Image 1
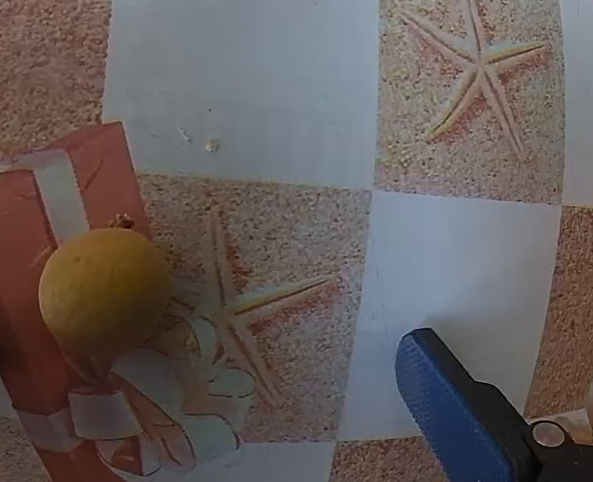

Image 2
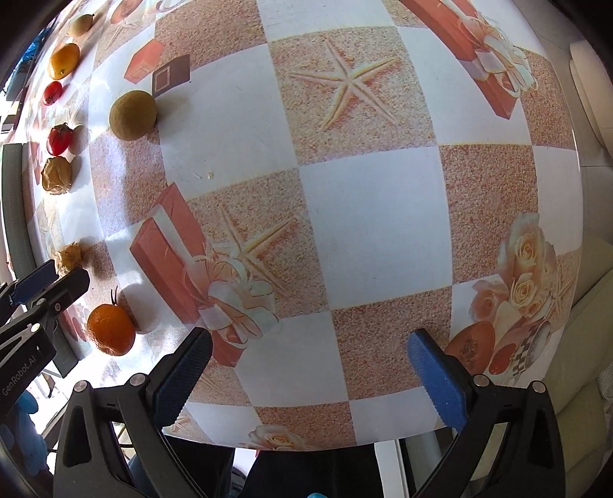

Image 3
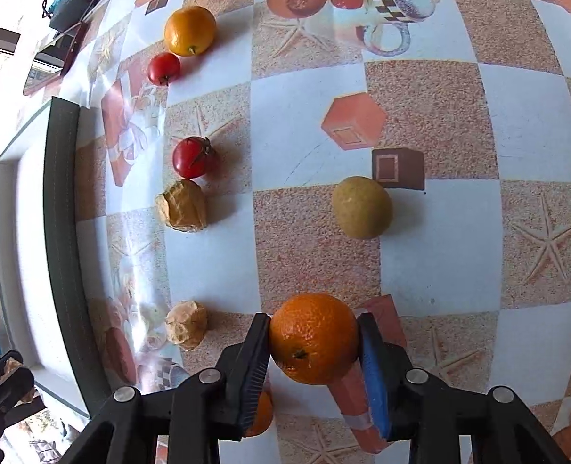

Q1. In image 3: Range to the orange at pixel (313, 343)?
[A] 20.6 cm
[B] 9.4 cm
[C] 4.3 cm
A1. B

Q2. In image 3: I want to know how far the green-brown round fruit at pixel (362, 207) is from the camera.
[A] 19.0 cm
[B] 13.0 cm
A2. B

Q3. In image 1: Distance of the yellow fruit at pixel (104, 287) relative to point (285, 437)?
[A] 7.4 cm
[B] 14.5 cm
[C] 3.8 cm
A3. A

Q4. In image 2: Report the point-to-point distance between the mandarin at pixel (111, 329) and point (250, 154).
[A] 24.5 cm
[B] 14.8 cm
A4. B

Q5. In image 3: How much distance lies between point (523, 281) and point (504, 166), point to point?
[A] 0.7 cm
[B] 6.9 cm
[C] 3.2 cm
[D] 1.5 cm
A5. B

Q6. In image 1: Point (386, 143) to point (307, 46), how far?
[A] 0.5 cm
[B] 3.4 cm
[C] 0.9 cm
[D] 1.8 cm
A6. B

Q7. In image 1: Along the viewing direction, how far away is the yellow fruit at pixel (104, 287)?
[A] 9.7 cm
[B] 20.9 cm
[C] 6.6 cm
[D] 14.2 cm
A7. A

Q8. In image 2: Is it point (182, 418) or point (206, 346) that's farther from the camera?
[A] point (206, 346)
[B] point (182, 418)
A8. B

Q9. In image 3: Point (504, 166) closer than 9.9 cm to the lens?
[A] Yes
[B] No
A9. B

